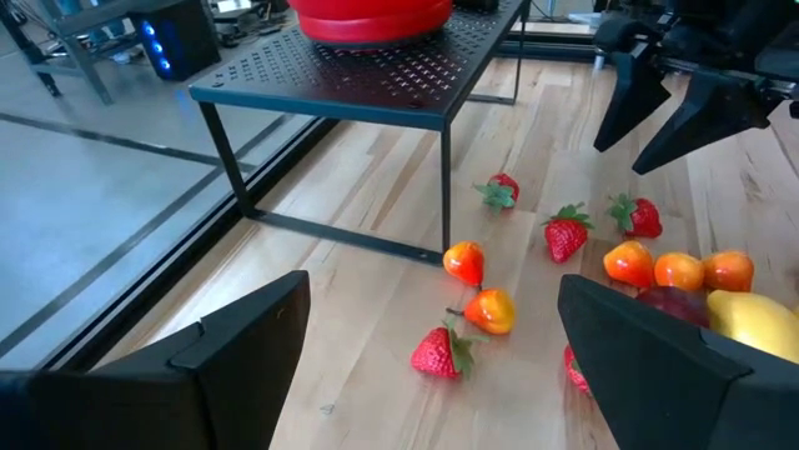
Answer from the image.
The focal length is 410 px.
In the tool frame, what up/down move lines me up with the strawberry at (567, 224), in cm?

5.3 centimetres down

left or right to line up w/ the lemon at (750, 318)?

Right

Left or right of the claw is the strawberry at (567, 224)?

Right

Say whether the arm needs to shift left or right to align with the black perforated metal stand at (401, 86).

Left

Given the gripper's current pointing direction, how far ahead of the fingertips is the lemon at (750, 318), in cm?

11.3 centimetres

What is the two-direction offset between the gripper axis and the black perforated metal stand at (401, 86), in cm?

1.1 centimetres left, then 5.2 centimetres up

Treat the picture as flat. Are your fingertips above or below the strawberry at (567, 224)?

Below

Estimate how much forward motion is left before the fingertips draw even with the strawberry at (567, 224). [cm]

21.2 centimetres

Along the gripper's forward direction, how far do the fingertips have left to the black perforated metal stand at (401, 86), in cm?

20.9 centimetres

